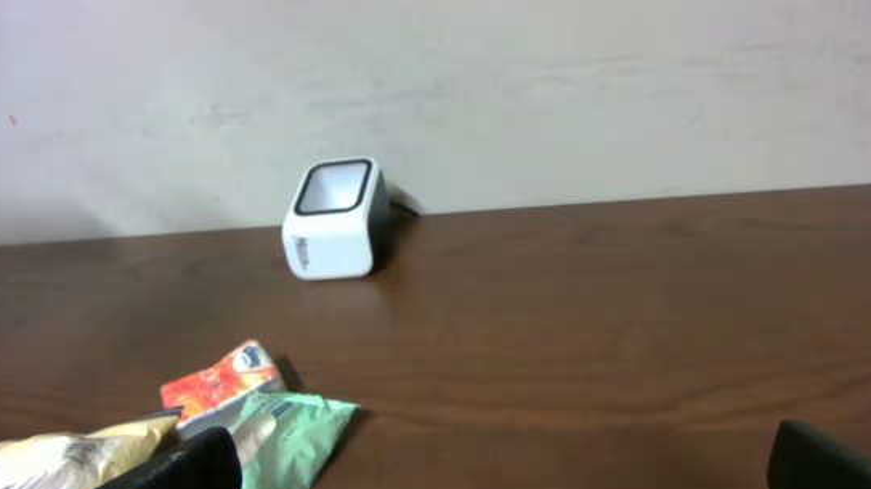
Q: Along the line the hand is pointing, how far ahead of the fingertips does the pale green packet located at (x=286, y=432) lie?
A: approx. 16.7 centimeters
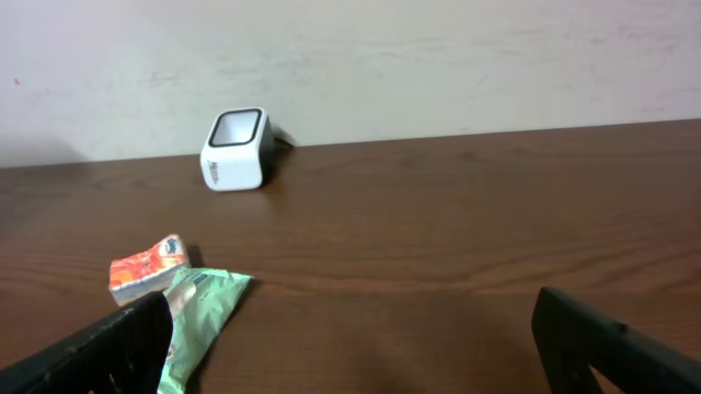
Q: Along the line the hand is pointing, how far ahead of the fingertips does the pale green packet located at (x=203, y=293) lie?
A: approx. 16.8 centimeters
